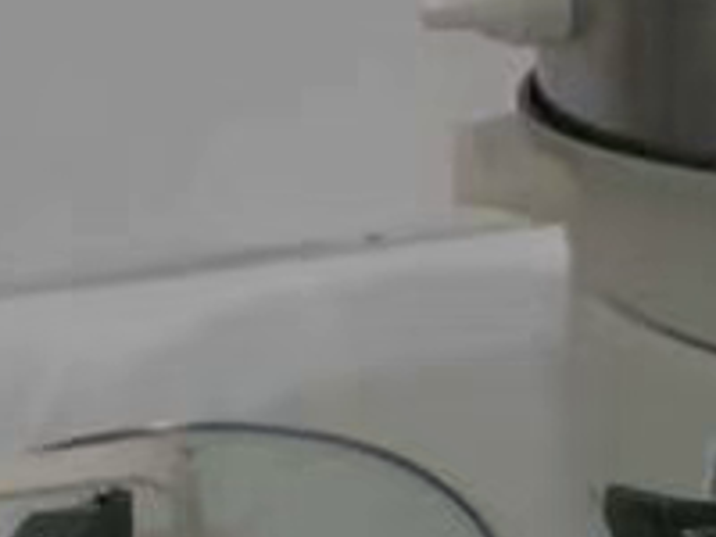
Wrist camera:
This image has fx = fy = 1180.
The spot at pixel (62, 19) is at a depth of 27 inches.
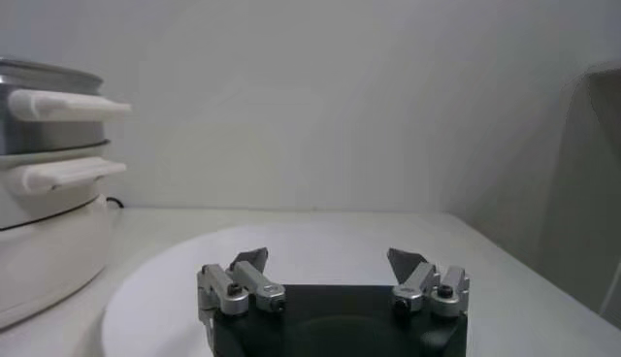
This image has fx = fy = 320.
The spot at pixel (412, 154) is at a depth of 24 inches.
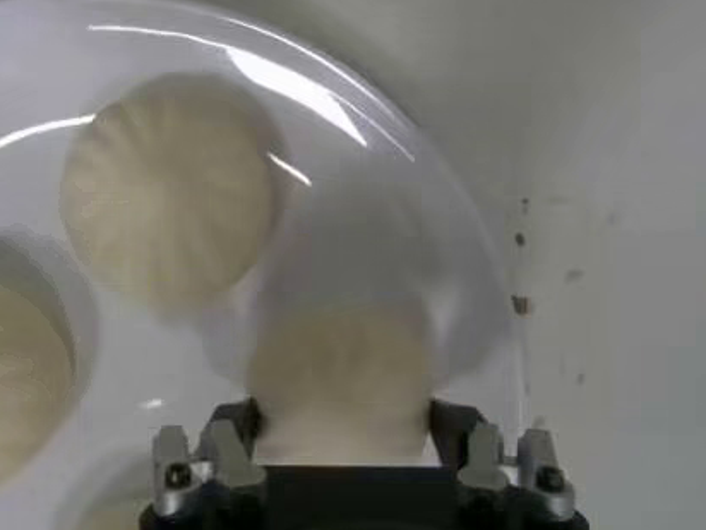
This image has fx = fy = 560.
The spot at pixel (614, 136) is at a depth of 11 inches.
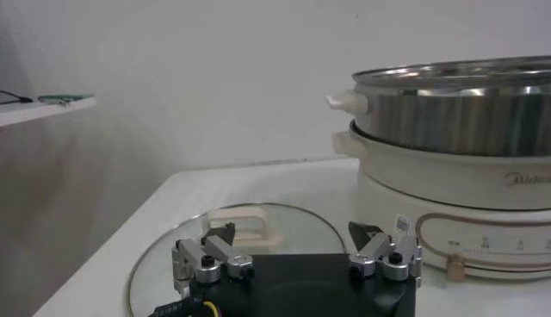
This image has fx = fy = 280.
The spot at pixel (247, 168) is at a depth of 28 inches.
